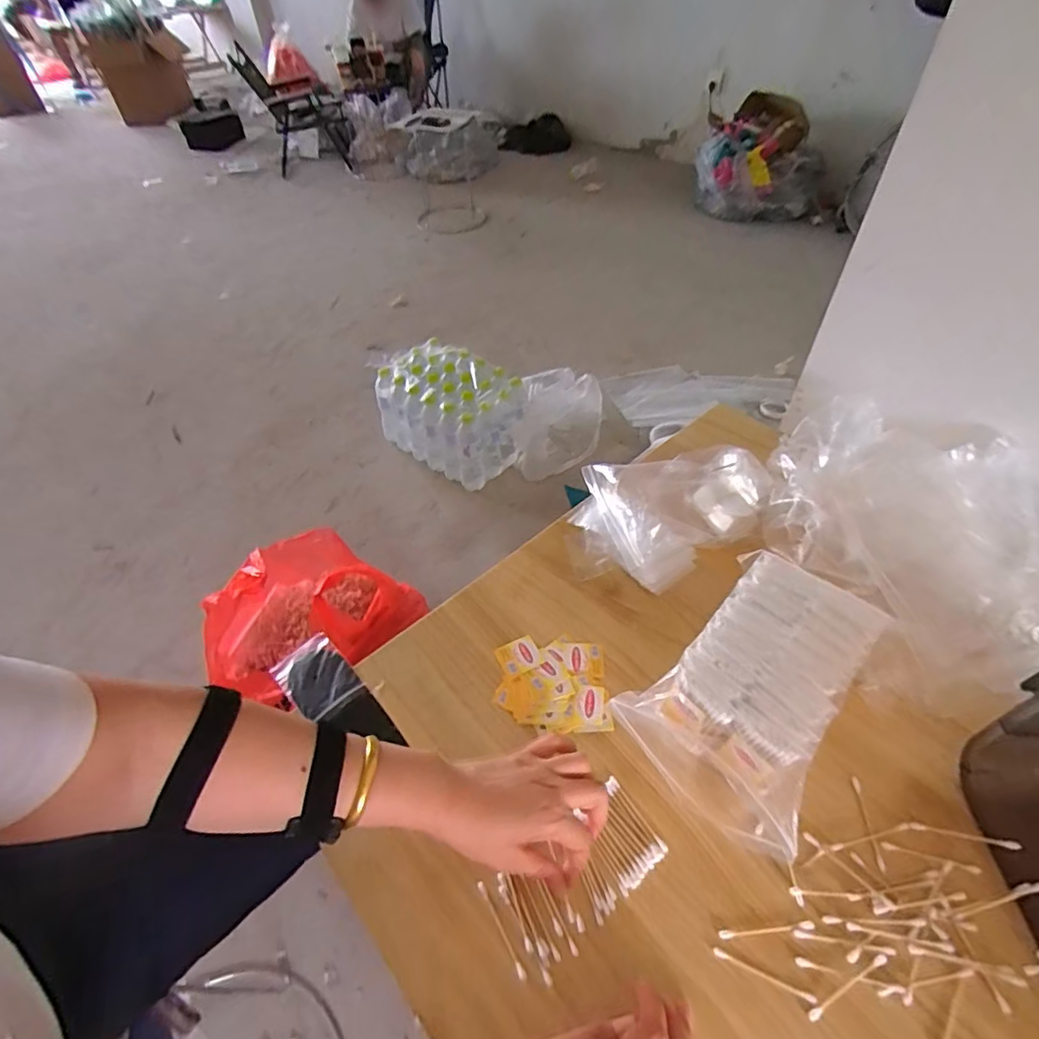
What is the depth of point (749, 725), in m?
0.48
